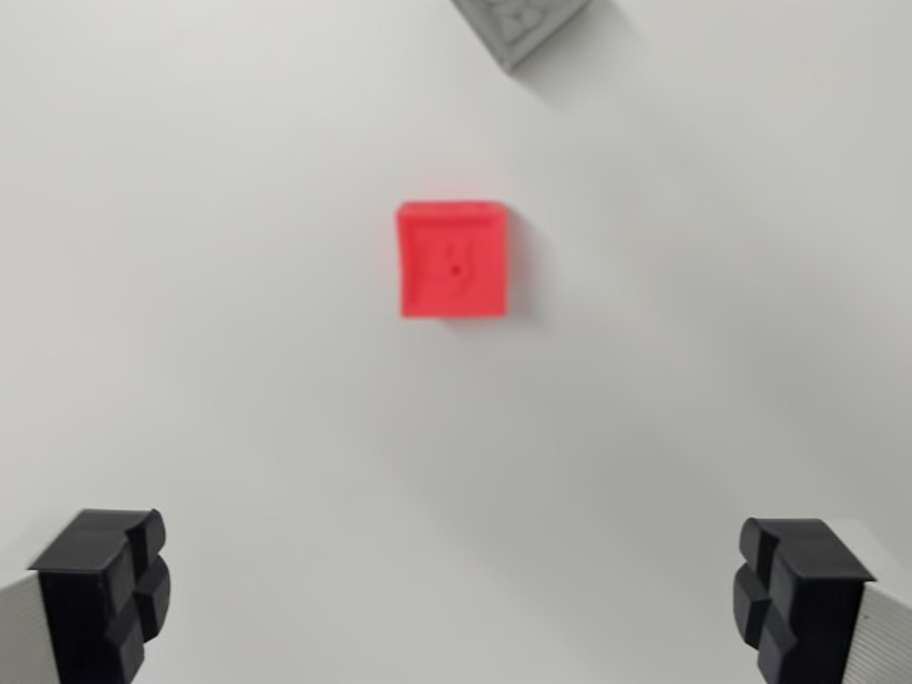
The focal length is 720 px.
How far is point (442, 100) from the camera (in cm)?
38.5
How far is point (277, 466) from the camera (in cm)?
44.3
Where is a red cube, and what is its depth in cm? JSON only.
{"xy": [451, 241], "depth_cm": 35.8}
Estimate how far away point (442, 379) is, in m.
0.428
